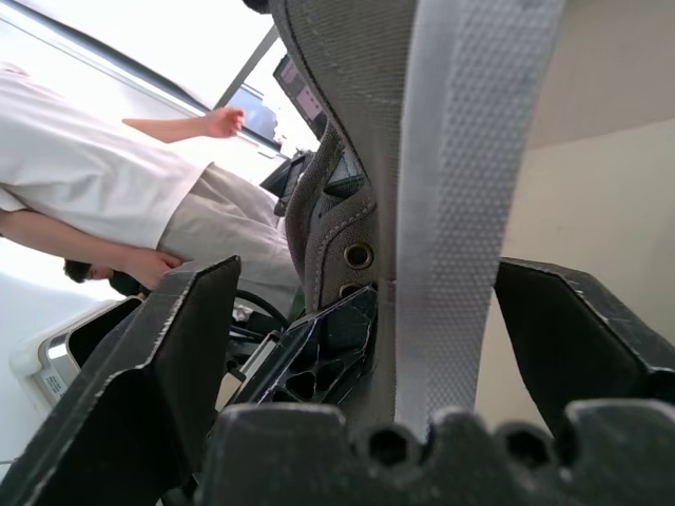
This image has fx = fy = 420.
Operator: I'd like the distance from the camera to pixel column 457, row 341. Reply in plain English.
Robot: 0.08 m or so.
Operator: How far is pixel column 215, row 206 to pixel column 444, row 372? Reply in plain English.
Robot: About 0.93 m, straight-line.
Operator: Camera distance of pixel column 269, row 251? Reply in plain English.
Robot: Somewhere near 0.96 m.
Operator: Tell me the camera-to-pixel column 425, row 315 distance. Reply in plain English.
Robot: 0.08 m from the camera.
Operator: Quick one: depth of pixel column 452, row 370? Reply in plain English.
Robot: The camera is 0.08 m from pixel column 452, row 370.
